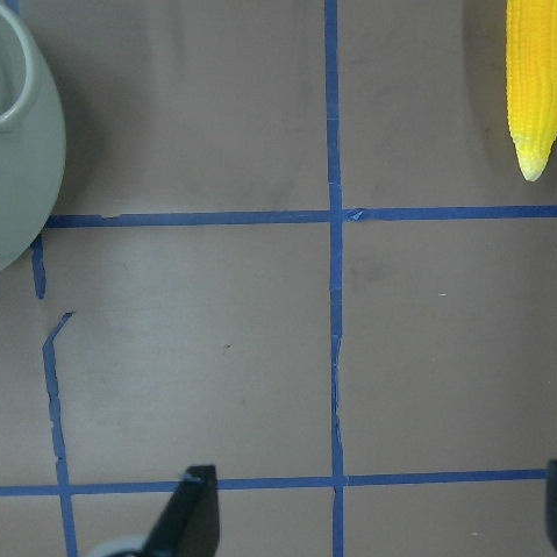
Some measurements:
If the end effector wanted to touch the pot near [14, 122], how should it shift along each of its own axes? No need to be exact.

Left 205 millimetres / up 134 millimetres / forward 171 millimetres

